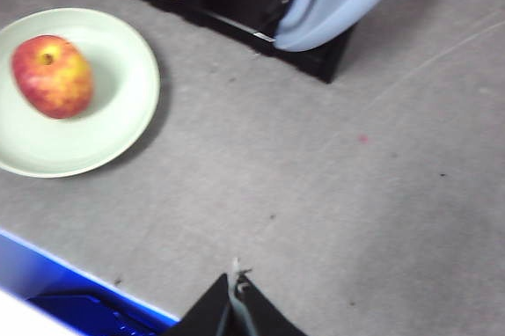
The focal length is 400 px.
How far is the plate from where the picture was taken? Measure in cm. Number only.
40.9
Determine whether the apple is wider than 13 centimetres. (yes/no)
no
